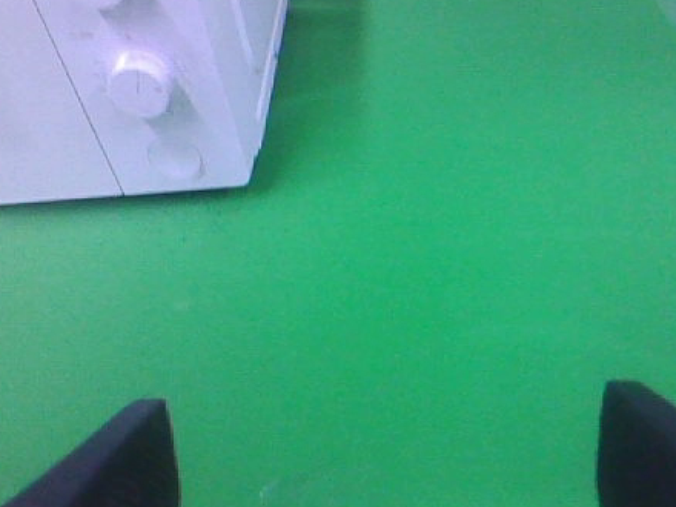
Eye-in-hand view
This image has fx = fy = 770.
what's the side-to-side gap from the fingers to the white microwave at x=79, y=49 Left: 16.7 cm.
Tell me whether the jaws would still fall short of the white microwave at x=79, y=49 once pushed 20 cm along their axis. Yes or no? Yes.
